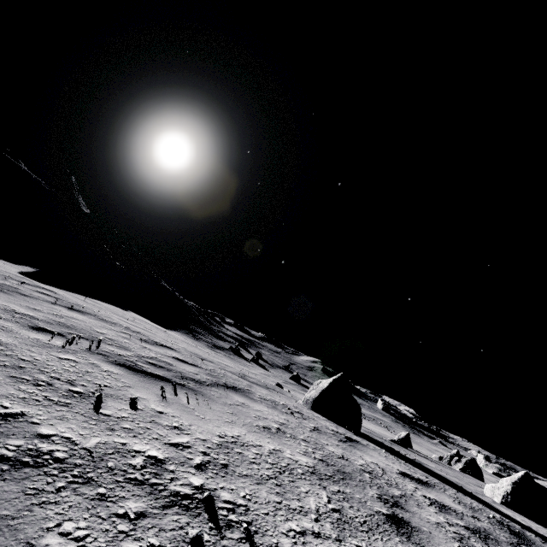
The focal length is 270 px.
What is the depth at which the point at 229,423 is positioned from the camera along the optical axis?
2.71 metres

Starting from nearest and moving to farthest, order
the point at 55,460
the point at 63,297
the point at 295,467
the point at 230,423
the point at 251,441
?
the point at 55,460 < the point at 295,467 < the point at 251,441 < the point at 230,423 < the point at 63,297

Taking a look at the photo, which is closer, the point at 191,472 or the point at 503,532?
the point at 191,472

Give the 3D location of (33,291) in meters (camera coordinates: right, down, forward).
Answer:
(-5.44, 0.42, 6.21)

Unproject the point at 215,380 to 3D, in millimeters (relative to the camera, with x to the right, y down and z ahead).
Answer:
(-929, 1728, 4406)

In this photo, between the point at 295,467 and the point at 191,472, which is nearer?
the point at 191,472

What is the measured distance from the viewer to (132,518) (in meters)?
1.08

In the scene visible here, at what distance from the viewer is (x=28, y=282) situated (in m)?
7.30

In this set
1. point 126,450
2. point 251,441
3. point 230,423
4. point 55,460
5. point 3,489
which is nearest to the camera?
point 3,489

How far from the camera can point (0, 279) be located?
6023 millimetres

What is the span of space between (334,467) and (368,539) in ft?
3.75

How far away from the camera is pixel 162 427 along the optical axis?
1.96m

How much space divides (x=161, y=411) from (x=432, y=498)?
3.30 m

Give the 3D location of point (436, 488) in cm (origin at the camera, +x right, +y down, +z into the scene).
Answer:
(230, 304, 387)

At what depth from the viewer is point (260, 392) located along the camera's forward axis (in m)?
5.39

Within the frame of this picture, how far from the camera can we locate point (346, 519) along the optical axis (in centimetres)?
177

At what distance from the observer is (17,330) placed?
9.51 feet

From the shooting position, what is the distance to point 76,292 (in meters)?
12.3

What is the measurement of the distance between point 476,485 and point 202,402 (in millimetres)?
9509

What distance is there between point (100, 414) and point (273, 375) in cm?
3364

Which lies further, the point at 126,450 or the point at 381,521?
the point at 381,521

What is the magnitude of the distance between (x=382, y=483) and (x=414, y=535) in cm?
101

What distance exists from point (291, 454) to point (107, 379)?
1.85 metres
